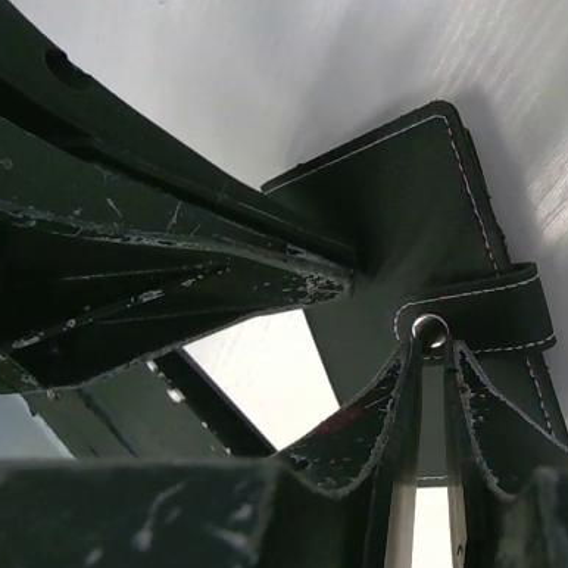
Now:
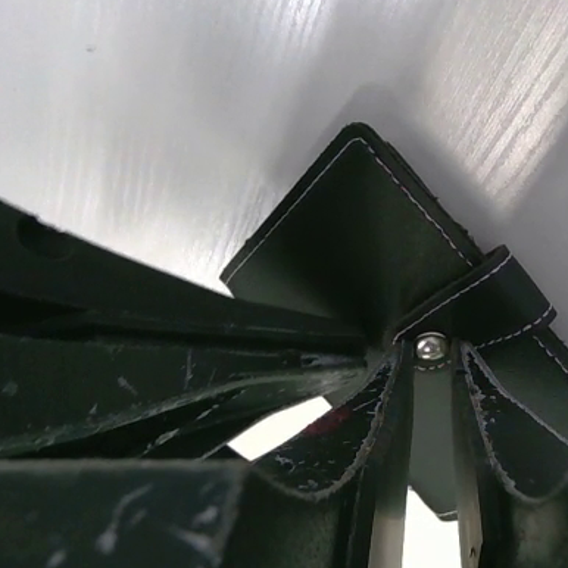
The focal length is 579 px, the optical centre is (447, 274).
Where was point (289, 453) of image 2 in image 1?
on the gripper
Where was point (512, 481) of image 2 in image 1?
on the gripper
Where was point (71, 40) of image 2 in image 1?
out of view
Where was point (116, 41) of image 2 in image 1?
out of view
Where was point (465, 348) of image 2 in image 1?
on the gripper
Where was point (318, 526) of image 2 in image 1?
on the gripper
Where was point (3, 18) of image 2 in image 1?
out of view
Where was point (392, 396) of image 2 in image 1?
on the gripper
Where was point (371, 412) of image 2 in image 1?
on the gripper
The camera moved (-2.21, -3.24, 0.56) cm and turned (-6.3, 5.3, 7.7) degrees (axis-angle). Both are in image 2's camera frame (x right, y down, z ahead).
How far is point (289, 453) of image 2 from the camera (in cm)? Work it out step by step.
Same point in image 1: it moves with the camera, so can't triangulate
Depth by eye ≈ 7.7 cm
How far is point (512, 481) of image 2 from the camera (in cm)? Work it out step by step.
Same point in image 1: it moves with the camera, so can't triangulate
Depth by eye ≈ 6.5 cm
